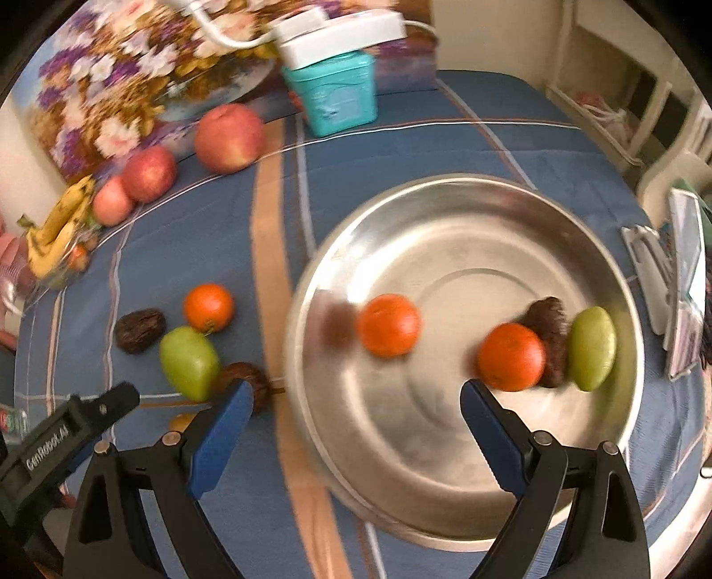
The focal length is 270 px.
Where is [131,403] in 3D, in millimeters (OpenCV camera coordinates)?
(-130, 57, 112)

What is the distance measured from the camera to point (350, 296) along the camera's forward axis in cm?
16.8

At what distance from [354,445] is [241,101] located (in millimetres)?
369

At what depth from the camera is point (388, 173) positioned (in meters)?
0.205

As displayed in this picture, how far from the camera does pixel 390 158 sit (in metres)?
0.213

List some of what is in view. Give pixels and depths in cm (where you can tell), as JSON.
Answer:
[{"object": "steel bowl", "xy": [445, 187], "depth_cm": 16.4}, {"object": "green fruit", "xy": [592, 343]}, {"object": "dark fruit", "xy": [549, 329], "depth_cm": 12.4}, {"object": "teal box", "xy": [334, 95], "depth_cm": 20.1}]

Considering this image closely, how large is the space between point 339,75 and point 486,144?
0.155m

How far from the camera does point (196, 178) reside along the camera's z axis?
25.4cm

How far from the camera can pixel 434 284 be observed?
0.568 ft

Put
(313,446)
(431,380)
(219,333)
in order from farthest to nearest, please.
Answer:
(219,333)
(431,380)
(313,446)

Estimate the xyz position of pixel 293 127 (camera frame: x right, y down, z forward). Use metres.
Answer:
(-0.071, -0.208, 0.263)

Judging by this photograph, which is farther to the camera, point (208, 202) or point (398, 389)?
point (208, 202)

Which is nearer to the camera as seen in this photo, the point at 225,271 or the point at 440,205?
the point at 440,205

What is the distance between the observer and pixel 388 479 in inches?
4.98

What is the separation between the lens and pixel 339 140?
23.4cm

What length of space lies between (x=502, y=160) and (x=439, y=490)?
27.1 centimetres

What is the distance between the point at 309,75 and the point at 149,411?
317 millimetres

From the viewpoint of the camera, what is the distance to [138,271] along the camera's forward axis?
0.217 meters
